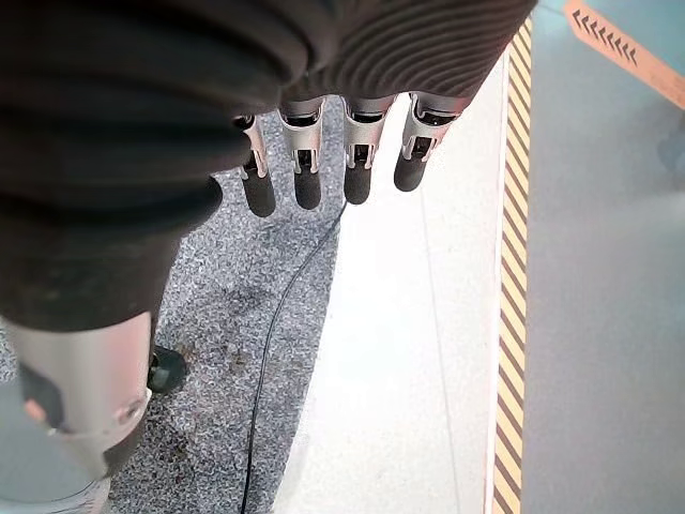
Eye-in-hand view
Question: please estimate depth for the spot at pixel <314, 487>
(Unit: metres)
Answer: 0.568

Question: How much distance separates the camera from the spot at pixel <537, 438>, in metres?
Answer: 0.789

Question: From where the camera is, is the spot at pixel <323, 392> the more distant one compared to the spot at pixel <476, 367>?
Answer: no

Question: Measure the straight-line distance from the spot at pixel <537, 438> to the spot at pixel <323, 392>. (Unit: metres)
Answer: 0.559

